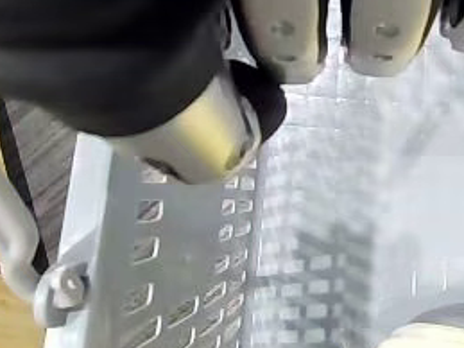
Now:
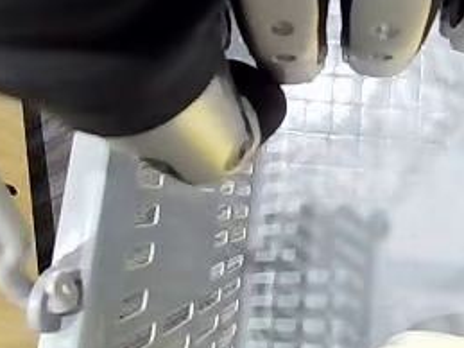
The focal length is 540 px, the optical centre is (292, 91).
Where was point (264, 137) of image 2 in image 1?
on the gripper
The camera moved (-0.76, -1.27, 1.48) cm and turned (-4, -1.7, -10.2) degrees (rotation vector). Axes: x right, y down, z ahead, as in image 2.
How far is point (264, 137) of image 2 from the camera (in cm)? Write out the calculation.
Same point in image 1: it moves with the camera, so can't triangulate
Depth: about 11.8 cm
